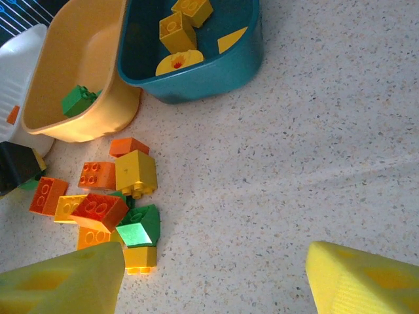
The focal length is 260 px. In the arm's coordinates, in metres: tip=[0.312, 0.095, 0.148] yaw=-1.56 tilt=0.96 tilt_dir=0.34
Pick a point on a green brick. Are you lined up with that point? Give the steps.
Green brick: at (80, 99)
Going straight down, the gripper lands at: (284, 265)
Error right in the picture ≈ -0.244 m
Error up in the picture ≈ 0.215 m
Picture right, in the arm's axes = (cos(yaw), sin(yaw)) = (cos(-1.56), sin(-1.56)) = (0.011, -1.000)
Picture up, in the arm's axes = (-sin(yaw), cos(yaw)) = (1.000, 0.011)
Move = error right · picture right + error up · picture up = -0.244 · (0.011, -1.000) + 0.215 · (1.000, 0.011) = (0.212, 0.246) m
Target = tip + move = (0.312, 0.095) + (0.212, 0.246) = (0.524, 0.341) m
Distance to move = √(0.212² + 0.246²) = 0.325 m
Lined up (within 0.02 m)? 0.325 ≥ 0.02, so no
